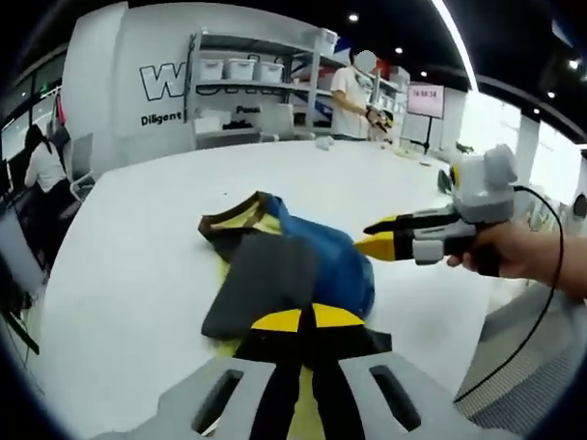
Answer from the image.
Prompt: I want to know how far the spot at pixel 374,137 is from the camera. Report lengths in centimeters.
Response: Roughly 174cm.

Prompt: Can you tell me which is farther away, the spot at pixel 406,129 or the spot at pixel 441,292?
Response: The spot at pixel 406,129.

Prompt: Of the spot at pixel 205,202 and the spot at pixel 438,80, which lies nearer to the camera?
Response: The spot at pixel 205,202.

